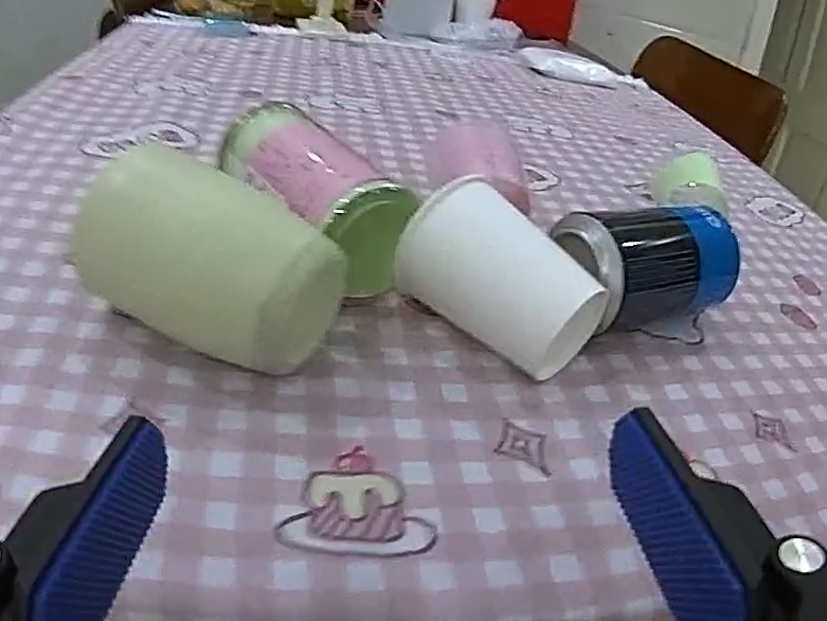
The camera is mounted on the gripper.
**What's the distance from my viewpoint to the white cup @ <470, 252>, in mm? Roughly is fine.**
302

**Give me the range from the camera to the pale green cup @ <194, 252>. I need it in mm. Roughly is fine.**
247

**Width across the white cup @ <470, 252>, please. I need it in mm. Roughly is fine.**
60

